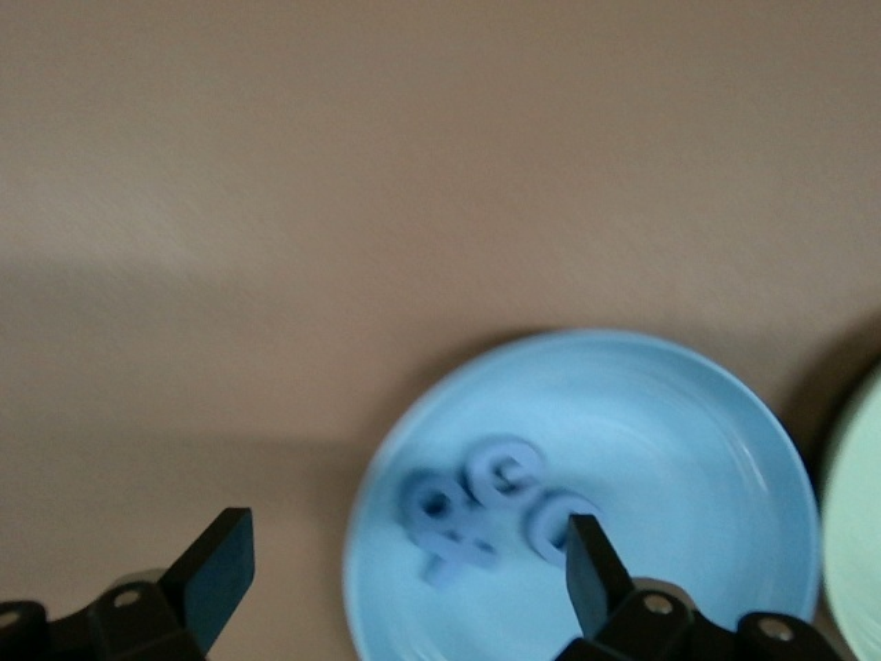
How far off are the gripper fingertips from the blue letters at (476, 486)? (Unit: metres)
About 0.066 m straight-line.
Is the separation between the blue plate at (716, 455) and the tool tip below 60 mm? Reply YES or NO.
NO.
